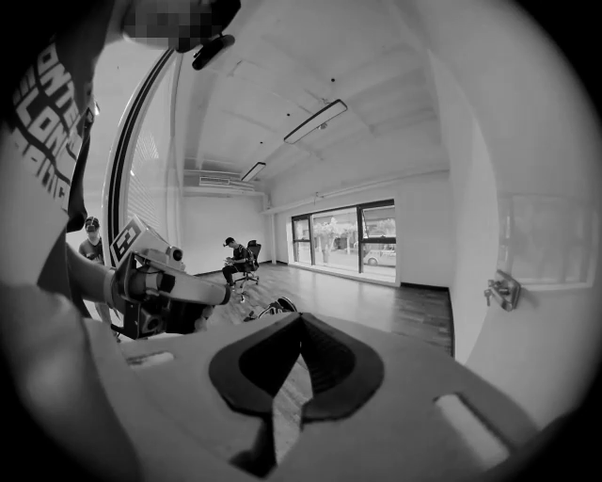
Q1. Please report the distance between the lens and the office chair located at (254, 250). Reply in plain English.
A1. The camera is 11.5 ft from the office chair located at (254, 250).

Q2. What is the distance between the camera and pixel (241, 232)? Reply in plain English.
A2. 15.7 ft.

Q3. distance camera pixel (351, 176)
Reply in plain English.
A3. It's about 9.9 ft away.

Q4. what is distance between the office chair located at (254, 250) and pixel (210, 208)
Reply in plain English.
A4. 7.6 ft or so.

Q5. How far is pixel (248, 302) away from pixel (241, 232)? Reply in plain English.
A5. About 9.9 ft apart.

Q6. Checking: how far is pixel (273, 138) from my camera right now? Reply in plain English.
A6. Roughly 9.2 ft from the viewpoint.

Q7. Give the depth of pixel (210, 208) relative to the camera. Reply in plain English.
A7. About 13.6 ft from the camera.

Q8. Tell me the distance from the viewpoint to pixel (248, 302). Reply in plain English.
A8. It's about 7.9 ft away.

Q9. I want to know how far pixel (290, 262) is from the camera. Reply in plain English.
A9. 16.4 ft, roughly.

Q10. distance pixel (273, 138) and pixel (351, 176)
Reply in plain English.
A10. It's about 6.5 ft.

